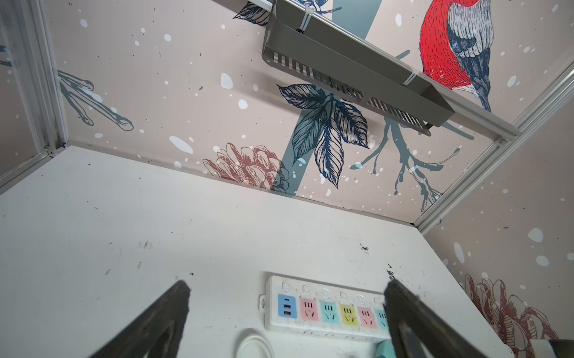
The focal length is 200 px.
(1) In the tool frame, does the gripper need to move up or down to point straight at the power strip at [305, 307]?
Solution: It's down in the gripper's frame.
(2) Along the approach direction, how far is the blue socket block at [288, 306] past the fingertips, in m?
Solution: Close to 0.15 meters.
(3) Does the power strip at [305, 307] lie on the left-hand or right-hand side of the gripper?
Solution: From what I can see, right.
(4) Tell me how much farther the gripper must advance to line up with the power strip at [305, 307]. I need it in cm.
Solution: That'd be 16 centimeters.
